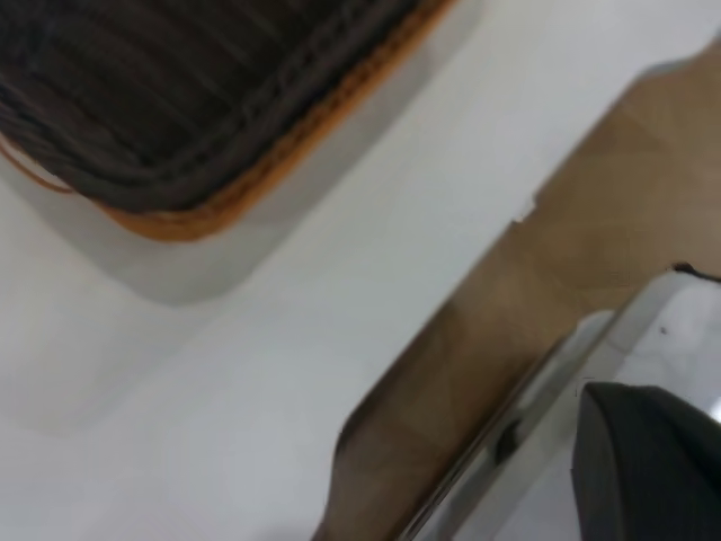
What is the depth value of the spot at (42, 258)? The camera is separated from the spot at (42, 258) by 46.2 centimeters.
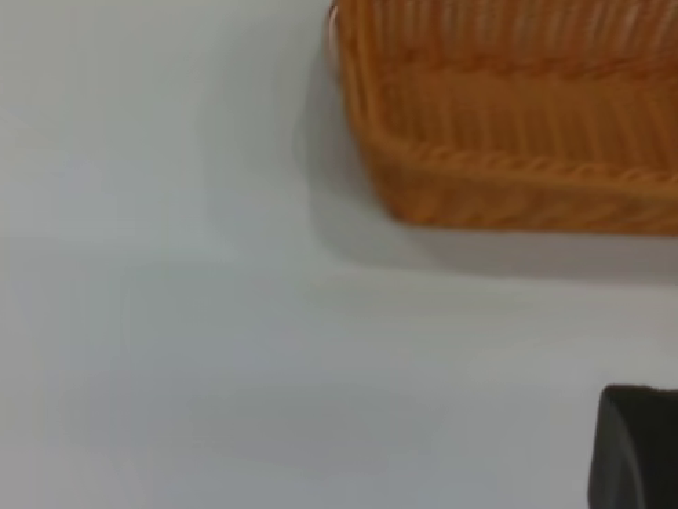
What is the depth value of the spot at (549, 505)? The camera is separated from the spot at (549, 505) by 45.2 centimeters.
